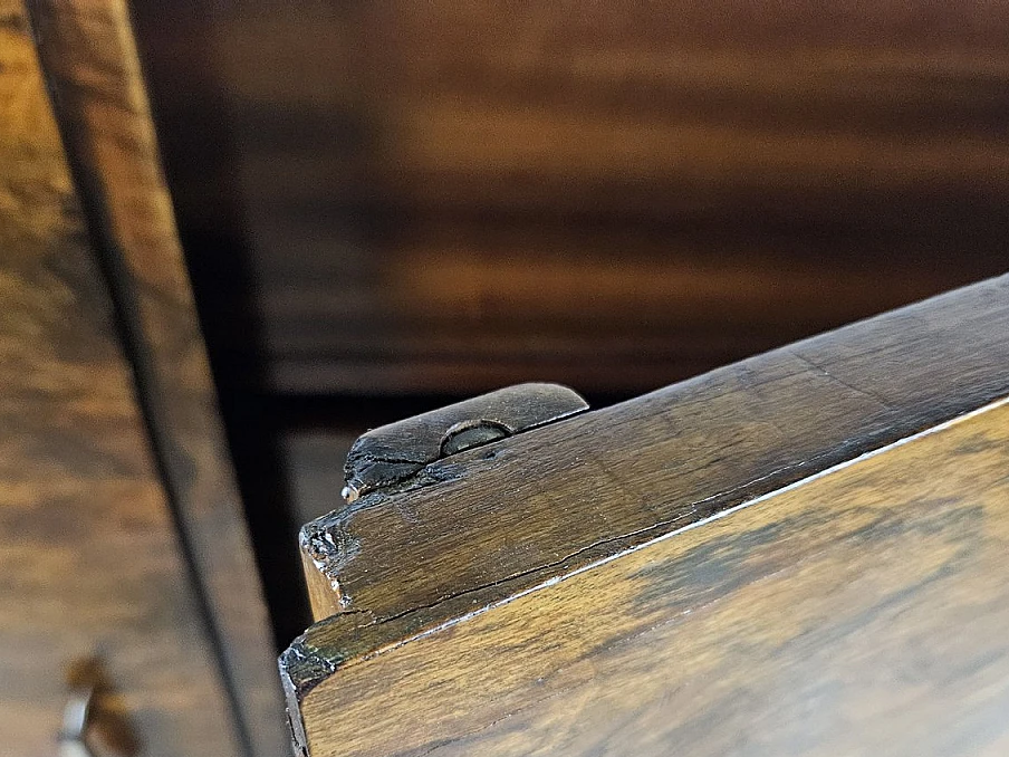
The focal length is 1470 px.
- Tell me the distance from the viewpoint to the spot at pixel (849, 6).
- Roughly 11.9 inches from the viewpoint.
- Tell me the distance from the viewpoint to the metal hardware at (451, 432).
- Roughly 10.6 inches from the viewpoint.
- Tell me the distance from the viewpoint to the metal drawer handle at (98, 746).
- Roughly 16.5 inches from the viewpoint.
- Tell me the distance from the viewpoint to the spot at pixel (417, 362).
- Roughly 14.4 inches from the viewpoint.
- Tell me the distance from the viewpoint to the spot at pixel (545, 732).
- Roughly 9.5 inches from the viewpoint.
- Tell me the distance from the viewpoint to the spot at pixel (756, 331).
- Roughly 14.5 inches from the viewpoint.
